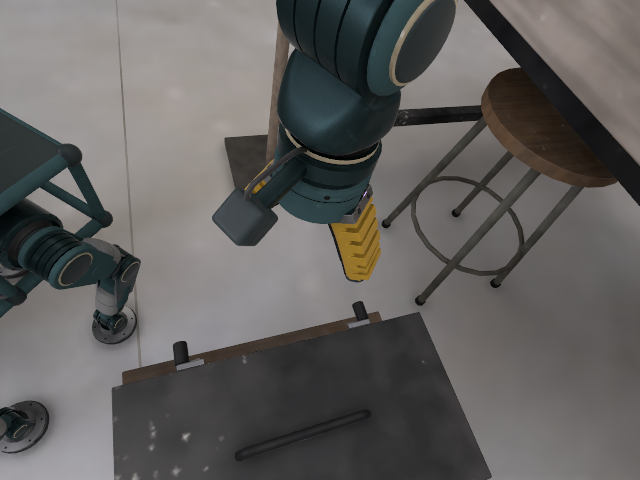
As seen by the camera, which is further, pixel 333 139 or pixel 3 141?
pixel 3 141

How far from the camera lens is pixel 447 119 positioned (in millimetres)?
1348

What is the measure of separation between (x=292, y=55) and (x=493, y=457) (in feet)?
3.453

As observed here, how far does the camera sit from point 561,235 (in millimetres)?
1366

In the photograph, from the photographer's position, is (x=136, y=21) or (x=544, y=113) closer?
(x=544, y=113)

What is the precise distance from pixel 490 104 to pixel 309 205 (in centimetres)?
63.2

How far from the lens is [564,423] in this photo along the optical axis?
3.281ft

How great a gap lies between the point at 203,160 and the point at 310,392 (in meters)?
1.012

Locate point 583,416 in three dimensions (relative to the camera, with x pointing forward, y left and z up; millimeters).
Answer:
(1020, -715, -479)

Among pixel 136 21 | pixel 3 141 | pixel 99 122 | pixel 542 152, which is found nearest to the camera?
pixel 3 141

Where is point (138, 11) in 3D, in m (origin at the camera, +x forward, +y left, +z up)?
(1.606, 0.776, 0.976)

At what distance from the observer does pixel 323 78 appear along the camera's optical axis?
20.1cm

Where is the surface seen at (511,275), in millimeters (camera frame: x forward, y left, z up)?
(1228, -626, -116)

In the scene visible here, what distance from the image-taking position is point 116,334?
89.0cm

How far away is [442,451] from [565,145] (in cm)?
60.0

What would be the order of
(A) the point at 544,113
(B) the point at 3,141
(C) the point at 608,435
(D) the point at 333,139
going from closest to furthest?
(D) the point at 333,139 < (B) the point at 3,141 < (A) the point at 544,113 < (C) the point at 608,435

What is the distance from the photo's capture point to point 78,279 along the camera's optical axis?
1.963 ft

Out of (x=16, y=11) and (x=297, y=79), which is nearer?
(x=297, y=79)

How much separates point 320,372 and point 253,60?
148.9 centimetres

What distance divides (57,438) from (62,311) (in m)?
0.286

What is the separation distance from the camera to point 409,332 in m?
0.467

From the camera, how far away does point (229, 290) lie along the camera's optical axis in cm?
102.4

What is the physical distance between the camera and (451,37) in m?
1.987
